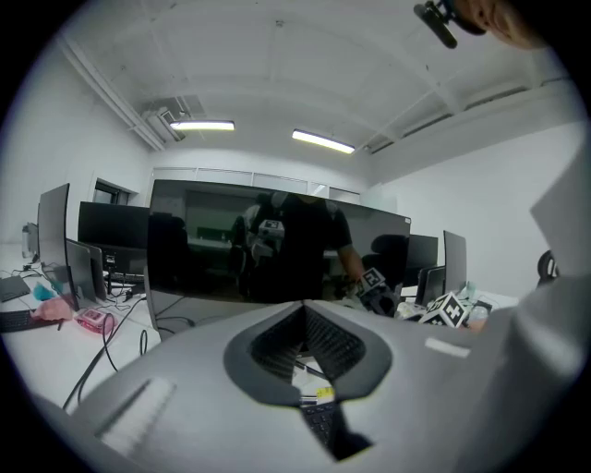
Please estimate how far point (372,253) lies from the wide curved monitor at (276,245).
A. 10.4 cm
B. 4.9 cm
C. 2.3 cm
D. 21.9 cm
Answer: D.
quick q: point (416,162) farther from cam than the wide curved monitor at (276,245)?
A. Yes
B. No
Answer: A.
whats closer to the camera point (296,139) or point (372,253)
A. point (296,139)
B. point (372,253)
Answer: B.
